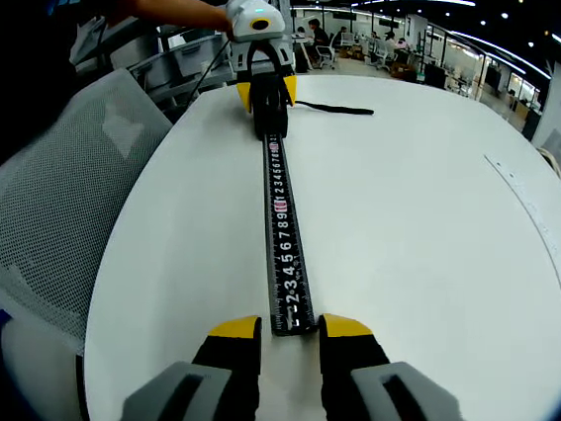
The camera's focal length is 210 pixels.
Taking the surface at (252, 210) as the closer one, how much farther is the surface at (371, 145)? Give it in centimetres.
approximately 5.4 cm

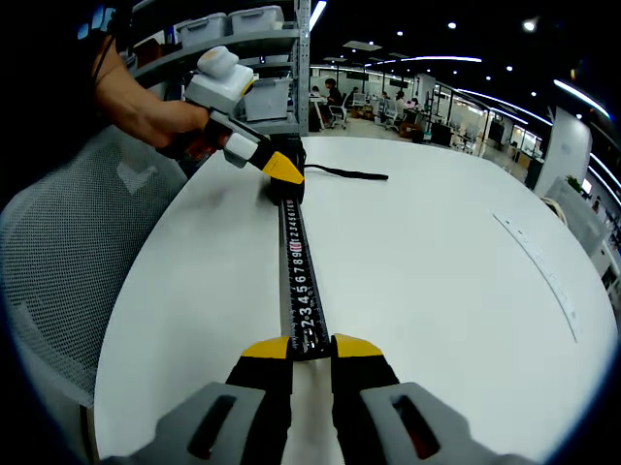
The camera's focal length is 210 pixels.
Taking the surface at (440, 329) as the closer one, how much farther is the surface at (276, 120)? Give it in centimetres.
approximately 90.3 cm

